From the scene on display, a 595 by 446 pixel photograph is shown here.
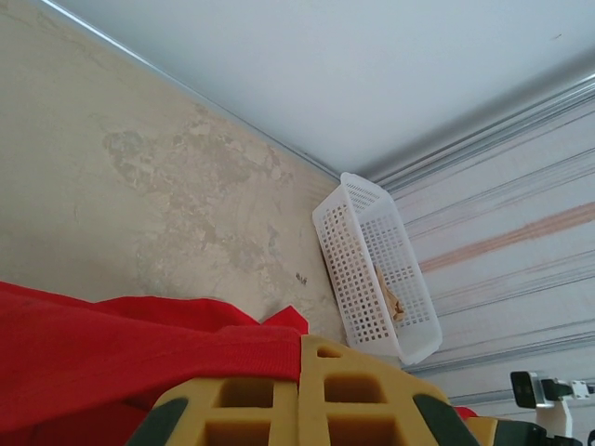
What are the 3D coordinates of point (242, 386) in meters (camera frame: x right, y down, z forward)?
(-0.010, 0.033, 0.072)

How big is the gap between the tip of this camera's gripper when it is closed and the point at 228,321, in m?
0.350

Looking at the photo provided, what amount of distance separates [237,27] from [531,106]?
26.63 inches

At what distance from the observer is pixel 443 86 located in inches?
31.39

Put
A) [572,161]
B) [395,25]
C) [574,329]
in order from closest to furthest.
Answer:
1. [395,25]
2. [574,329]
3. [572,161]

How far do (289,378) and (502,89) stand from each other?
38.47 inches

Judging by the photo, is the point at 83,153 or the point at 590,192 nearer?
the point at 83,153

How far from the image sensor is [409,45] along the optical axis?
672 mm

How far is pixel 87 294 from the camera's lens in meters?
0.325

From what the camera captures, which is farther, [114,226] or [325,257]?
[325,257]

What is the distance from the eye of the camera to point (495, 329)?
0.764 metres

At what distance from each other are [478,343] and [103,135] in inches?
31.55

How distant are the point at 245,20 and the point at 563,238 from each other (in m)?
0.737

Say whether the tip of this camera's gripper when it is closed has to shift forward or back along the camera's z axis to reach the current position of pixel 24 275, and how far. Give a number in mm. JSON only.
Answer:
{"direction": "forward", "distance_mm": 197}

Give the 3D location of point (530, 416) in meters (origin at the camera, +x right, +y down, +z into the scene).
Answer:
(0.458, 0.380, 0.694)

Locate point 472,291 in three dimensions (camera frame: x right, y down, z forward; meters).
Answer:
(0.401, 0.158, 0.807)

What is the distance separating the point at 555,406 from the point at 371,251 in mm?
479

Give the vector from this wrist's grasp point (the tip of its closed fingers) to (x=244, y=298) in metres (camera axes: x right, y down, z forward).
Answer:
(-0.066, 0.071, 0.393)

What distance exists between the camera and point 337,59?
0.671m

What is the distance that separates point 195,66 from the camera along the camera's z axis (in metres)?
0.629

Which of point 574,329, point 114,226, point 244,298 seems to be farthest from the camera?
point 574,329

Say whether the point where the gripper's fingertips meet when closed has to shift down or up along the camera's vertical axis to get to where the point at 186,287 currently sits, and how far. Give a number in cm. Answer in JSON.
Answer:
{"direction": "down", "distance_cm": 4.3}

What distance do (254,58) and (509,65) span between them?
55.4cm

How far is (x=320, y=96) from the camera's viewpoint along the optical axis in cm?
75.3

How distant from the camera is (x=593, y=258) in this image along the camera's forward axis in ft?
2.282

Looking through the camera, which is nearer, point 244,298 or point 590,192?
point 244,298

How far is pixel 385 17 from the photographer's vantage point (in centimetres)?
60.9
